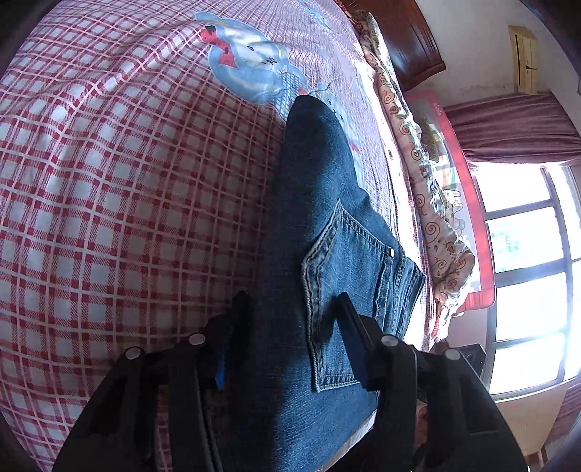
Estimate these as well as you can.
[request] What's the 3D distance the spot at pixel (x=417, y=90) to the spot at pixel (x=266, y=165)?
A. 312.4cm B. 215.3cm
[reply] B.
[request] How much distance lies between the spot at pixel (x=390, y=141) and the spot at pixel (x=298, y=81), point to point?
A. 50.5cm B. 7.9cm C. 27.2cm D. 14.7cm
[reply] A.
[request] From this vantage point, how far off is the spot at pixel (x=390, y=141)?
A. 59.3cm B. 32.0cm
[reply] A.
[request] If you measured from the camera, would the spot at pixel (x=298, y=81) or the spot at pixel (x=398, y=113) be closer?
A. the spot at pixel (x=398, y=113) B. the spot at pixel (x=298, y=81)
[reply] B.
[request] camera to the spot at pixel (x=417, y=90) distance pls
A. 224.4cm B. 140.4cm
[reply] B.
